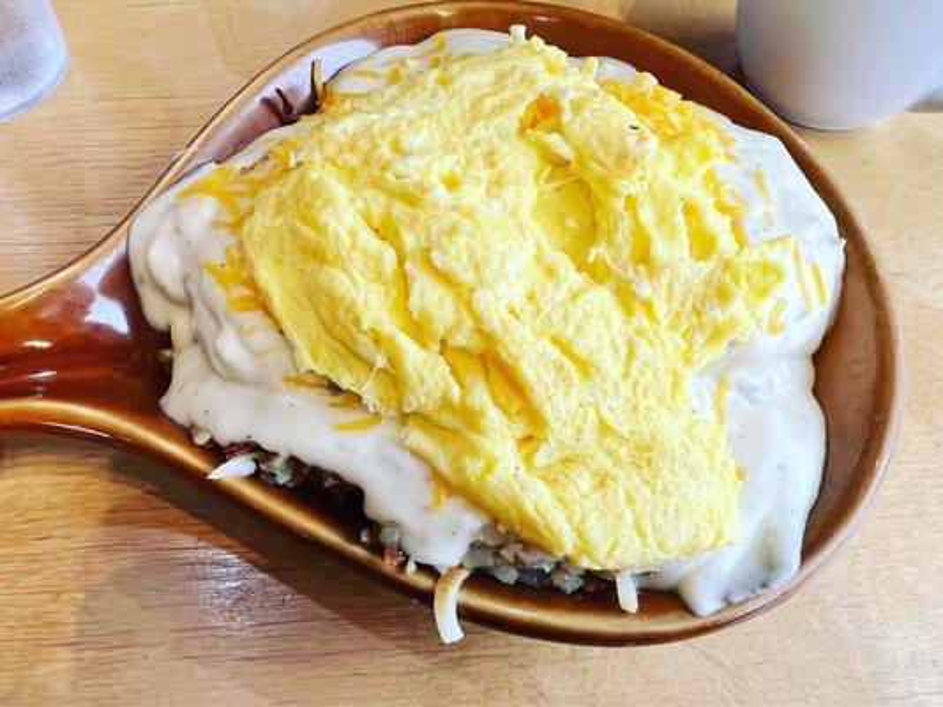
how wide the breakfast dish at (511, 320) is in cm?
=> Something like 15.9 cm.
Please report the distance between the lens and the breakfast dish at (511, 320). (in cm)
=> Around 37.1 cm.
